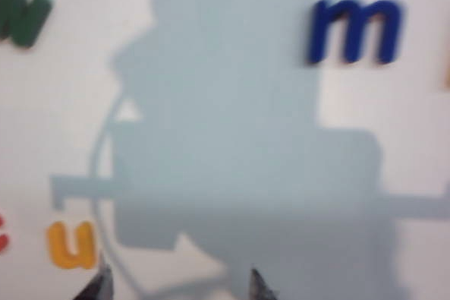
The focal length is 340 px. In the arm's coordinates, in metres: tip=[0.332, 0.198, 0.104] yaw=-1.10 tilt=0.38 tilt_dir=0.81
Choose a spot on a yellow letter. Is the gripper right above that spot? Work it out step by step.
Yellow letter: pixel (84, 259)
Where the gripper would land: (213, 193)
Offset right in the picture ≈ -0.065 m
Offset up in the picture ≈ -0.039 m
Picture right, in the arm's axes = (cos(yaw), sin(yaw)) = (cos(-1.10), sin(-1.10)) = (0.454, -0.891)
Picture up, in the arm's axes = (-sin(yaw), cos(yaw)) = (0.891, 0.454)
Move = offset right × picture right + offset up × picture up = -0.065 × (0.454, -0.891) + (-0.039) × (0.891, 0.454) = (-0.064, 0.040) m
Target = tip + move = (0.332, 0.198) + (-0.064, 0.040) = (0.268, 0.238) m
Length of the move = √((-0.064)² + 0.040²) = 0.075 m
Lined up (within 0.02 m)? 0.075 ≥ 0.02, so no
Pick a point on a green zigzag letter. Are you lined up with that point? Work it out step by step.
Green zigzag letter: pixel (7, 15)
Where the gripper would land: (213, 193)
Offset right in the picture ≈ -0.090 m
Offset up in the picture ≈ 0.077 m
Picture right, in the arm's axes = (cos(yaw), sin(yaw)) = (cos(-1.10), sin(-1.10)) = (0.454, -0.891)
Picture up, in the arm's axes = (-sin(yaw), cos(yaw)) = (0.891, 0.454)
Move = offset right × picture right + offset up × picture up = -0.090 × (0.454, -0.891) + 0.077 × (0.891, 0.454) = (0.028, 0.115) m
Target = tip + move = (0.332, 0.198) + (0.028, 0.115) = (0.360, 0.313) m
Length of the move = √(0.028² + 0.115²) = 0.118 m
Lined up (within 0.02 m)? 0.118 ≥ 0.02, so no
